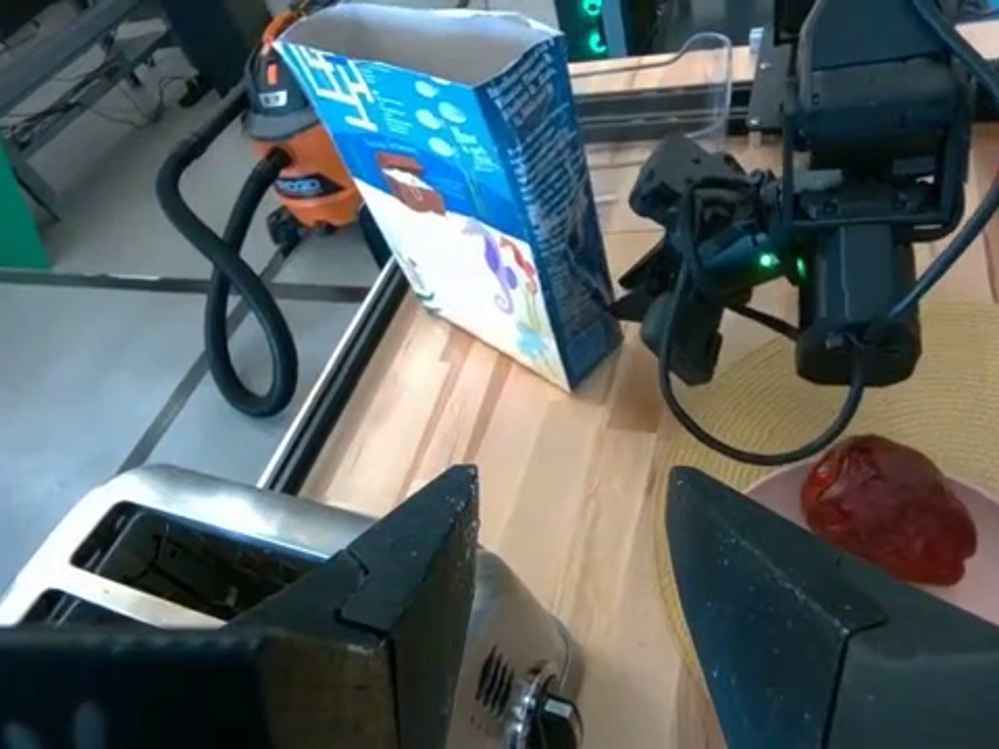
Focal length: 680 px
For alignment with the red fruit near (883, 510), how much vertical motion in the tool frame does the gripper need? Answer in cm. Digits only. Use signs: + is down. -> 12.9
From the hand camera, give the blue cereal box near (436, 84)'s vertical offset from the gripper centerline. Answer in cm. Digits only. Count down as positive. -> -8.3
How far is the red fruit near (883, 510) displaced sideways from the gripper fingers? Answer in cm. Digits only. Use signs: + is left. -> -17.9
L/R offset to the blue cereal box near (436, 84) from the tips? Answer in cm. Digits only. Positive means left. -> 5.9
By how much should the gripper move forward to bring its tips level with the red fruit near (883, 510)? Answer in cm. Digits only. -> 21.0
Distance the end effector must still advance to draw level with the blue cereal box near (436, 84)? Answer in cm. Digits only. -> 31.6
